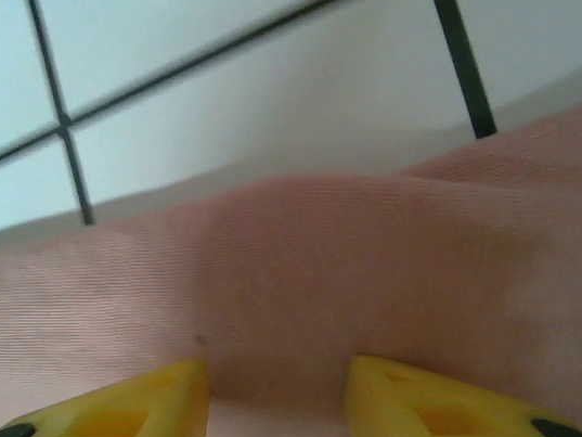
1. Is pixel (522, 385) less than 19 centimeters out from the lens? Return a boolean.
true
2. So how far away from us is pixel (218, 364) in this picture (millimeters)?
100 millimeters
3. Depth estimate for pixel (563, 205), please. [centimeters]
7.8 centimeters
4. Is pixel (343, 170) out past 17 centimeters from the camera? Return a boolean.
false
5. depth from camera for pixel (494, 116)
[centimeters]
8.4 centimeters
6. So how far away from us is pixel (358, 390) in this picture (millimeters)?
83 millimeters
